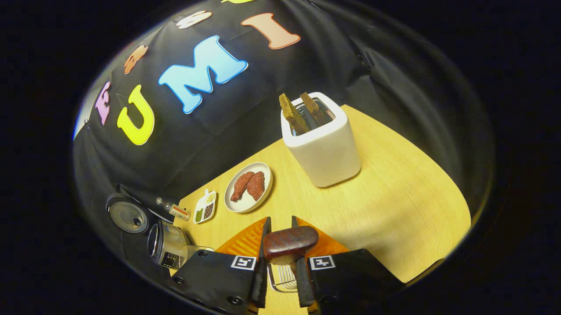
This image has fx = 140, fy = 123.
Prompt: Now find how far the wooden spoon at pixel [290, 244] is from pixel [219, 171]. Use centimetres.
Response: 72.6 centimeters

Prompt: Now find how far pixel [350, 66] is from pixel [266, 251]. Use centimetres.
Response: 78.3 centimeters

Prompt: Now find how far pixel [284, 196] is from pixel [362, 107]. Use centimetres.
Response: 62.7 centimeters

Prompt: Now find how far pixel [365, 148] is from pixel [209, 143]. Use centimetres.
Response: 63.6 centimeters

Prompt: Please report the distance between the lens and the wooden spoon at pixel [290, 244]. Use centimetres.
Response: 6.6 centimeters

